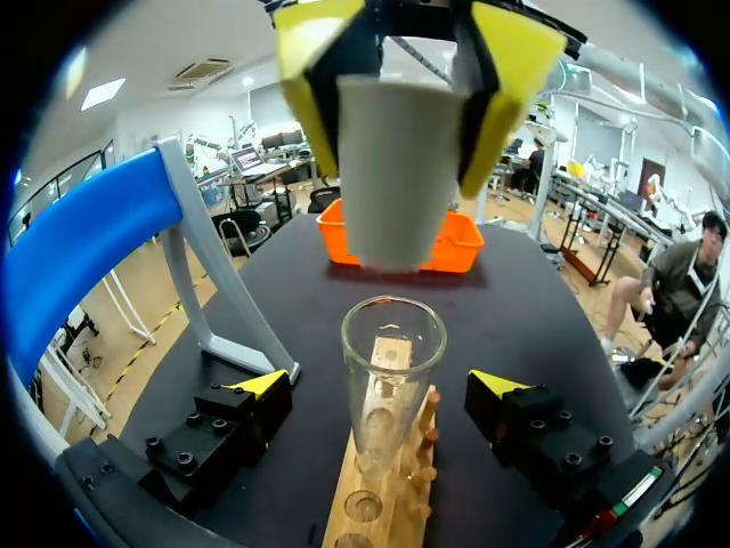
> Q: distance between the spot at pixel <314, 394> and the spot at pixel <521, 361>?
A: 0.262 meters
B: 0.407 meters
A
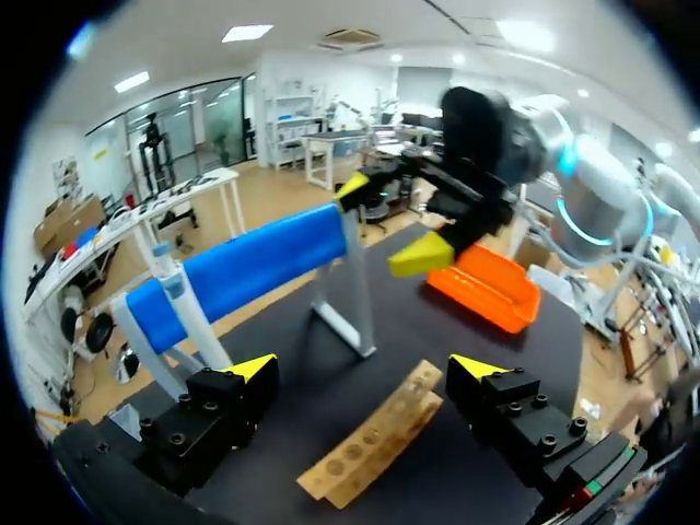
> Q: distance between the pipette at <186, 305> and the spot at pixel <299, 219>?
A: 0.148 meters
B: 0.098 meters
A
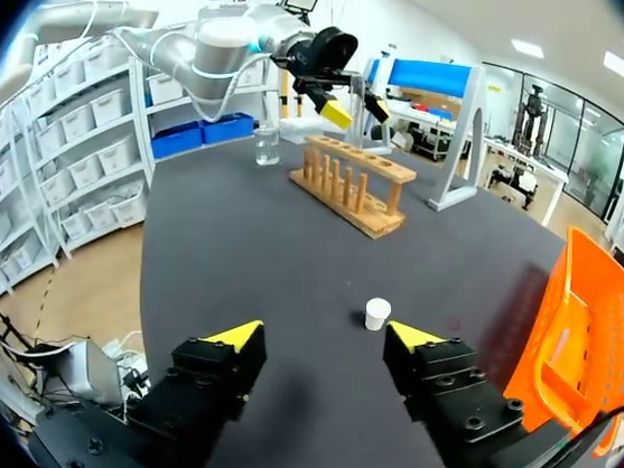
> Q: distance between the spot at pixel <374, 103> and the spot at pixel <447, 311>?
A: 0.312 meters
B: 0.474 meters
A
